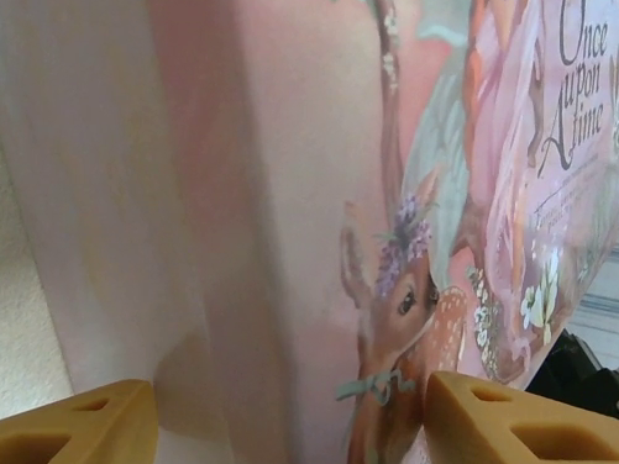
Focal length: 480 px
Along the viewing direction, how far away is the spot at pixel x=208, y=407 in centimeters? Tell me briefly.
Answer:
7.9 cm, roughly.
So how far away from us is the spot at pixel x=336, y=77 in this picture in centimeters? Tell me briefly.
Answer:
That's 6.6 cm.
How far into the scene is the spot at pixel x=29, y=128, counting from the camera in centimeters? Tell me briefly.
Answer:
Approximately 8.9 cm.
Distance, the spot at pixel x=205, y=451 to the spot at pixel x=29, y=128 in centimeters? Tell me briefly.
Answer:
6.9 cm or so.
